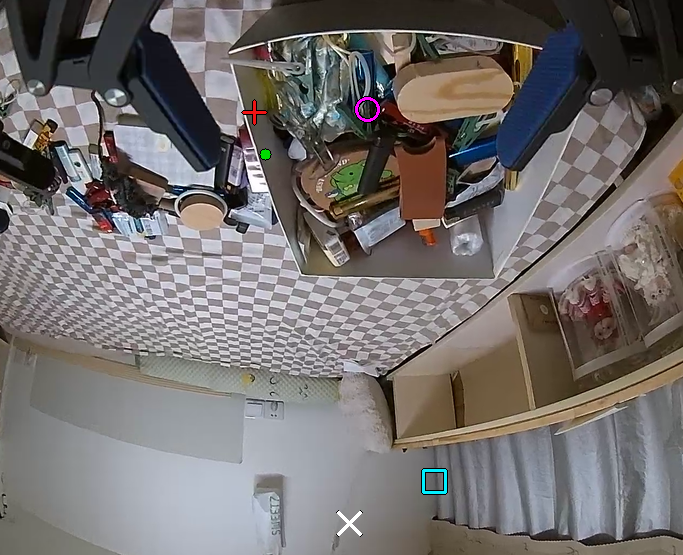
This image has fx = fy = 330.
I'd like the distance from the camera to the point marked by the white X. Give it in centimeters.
118.1
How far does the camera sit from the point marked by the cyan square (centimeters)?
134.2
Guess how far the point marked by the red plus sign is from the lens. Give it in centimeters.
23.9
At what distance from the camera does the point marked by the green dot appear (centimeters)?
27.6
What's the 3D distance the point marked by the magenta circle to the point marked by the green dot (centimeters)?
9.8
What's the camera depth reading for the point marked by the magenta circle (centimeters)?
24.7
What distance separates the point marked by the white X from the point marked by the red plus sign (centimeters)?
155.3
